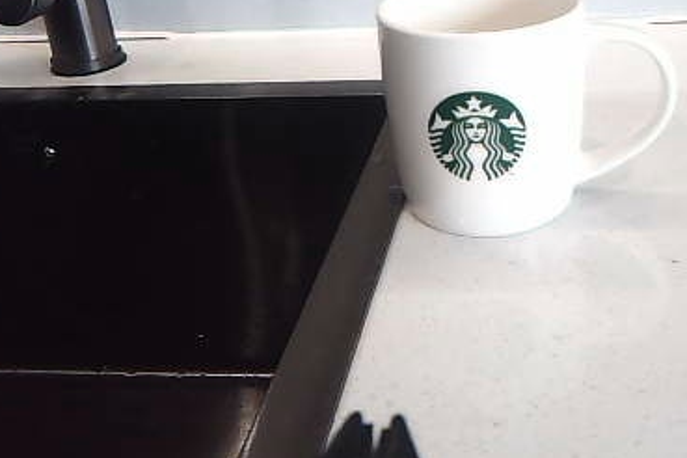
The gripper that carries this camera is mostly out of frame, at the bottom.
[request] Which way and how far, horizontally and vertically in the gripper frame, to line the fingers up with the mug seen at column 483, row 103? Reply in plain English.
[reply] Move 13 mm right and 78 mm down.
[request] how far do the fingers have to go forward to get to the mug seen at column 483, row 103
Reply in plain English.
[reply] About 213 mm along the axis.
